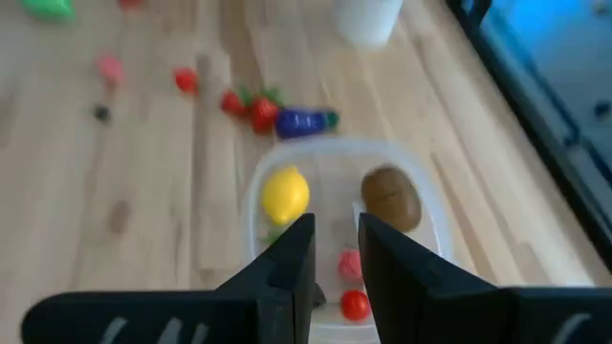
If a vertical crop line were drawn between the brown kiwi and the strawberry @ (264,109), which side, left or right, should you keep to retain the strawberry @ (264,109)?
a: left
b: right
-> a: left
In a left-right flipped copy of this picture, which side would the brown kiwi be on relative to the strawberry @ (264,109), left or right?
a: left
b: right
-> a: left
